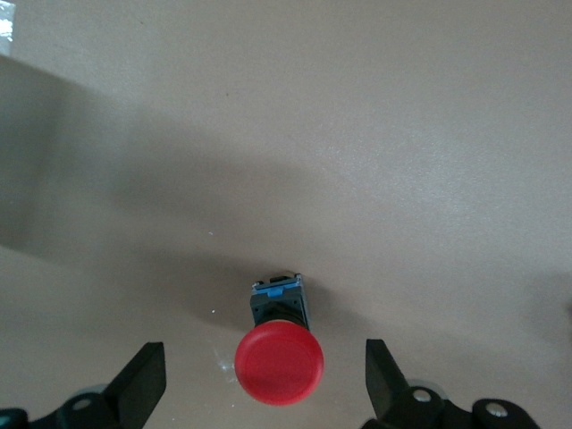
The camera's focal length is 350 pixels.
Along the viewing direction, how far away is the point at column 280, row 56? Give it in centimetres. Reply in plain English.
Somewhere near 20.2 cm.
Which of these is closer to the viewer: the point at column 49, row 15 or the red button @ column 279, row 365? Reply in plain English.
I'd say the red button @ column 279, row 365.
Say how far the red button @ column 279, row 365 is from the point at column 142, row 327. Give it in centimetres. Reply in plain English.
approx 11.8 cm
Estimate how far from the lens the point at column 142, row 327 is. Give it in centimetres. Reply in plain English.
Roughly 23.1 cm from the viewpoint.
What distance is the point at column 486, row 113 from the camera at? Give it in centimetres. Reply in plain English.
It's about 20.8 cm away.
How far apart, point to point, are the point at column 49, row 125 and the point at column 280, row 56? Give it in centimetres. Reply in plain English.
I'd say 14.5 cm.
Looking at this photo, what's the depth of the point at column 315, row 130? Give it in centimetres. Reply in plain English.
The point at column 315, row 130 sits about 20.9 cm away.
